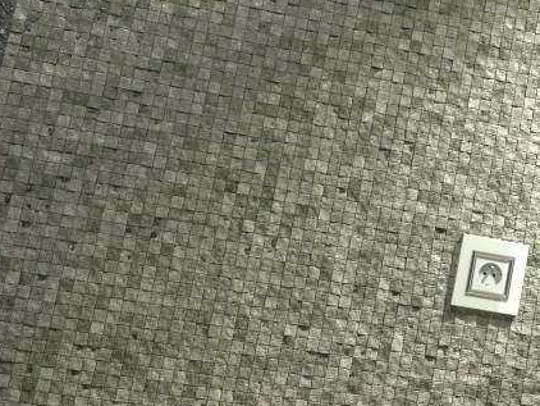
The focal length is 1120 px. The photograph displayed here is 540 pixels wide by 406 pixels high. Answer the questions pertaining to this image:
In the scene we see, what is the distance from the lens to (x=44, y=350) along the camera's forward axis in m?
2.01

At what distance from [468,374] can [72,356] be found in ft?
2.15

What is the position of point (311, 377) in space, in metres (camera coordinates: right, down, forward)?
(0.07, 0.30, 2.00)

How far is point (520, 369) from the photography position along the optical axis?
1.99 m

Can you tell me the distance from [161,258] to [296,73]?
386 mm

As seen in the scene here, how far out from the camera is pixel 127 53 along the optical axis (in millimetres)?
2038

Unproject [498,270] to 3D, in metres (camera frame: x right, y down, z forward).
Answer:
(0.40, 0.13, 2.00)

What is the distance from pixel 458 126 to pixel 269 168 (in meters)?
0.34

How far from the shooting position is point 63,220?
2022 mm

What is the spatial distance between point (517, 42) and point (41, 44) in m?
0.81

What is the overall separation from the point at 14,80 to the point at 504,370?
3.17 ft

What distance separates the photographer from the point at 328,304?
2006 millimetres

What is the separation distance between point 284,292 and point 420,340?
0.82 feet

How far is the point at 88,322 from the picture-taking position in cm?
201

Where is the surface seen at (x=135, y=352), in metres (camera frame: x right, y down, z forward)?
(-0.21, 0.25, 2.01)

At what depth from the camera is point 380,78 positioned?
2.03 m

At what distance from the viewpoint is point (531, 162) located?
2015 millimetres

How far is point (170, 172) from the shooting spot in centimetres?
202
